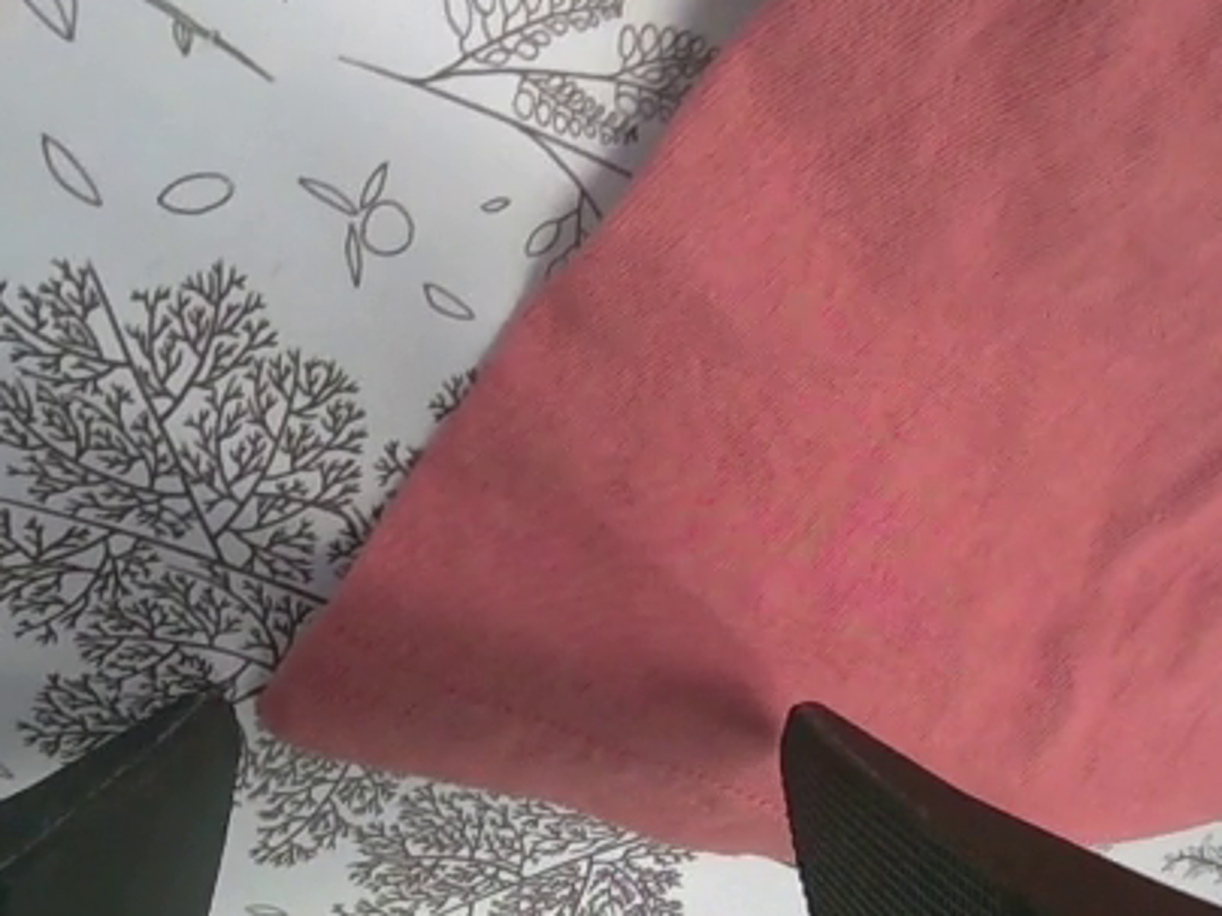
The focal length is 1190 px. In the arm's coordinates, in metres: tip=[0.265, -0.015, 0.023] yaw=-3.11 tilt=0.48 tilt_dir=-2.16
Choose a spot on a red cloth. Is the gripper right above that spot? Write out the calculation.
Red cloth: at (1011, 391)
Where the gripper would land: (483, 697)
Gap right in the picture ≈ 0.071 m
Gap up in the picture ≈ 0.036 m
Picture right, in the arm's axes = (cos(yaw), sin(yaw)) = (cos(-3.11), sin(-3.11)) = (-1.000, -0.032)
Picture up, in the arm's axes = (-sin(yaw), cos(yaw)) = (0.032, -1.000)
Move = gap right · picture right + gap up · picture up = 0.071 · (-1.000, -0.032) + 0.036 · (0.032, -1.000) = (-0.070, -0.038) m
Goal = tip + move = (0.265, -0.015) + (-0.070, -0.038) = (0.195, -0.053) m
Length of the move = √((-0.070)² + (-0.038)²) = 0.080 m
Lined up (within 0.02 m)? 0.080 ≥ 0.02, so no
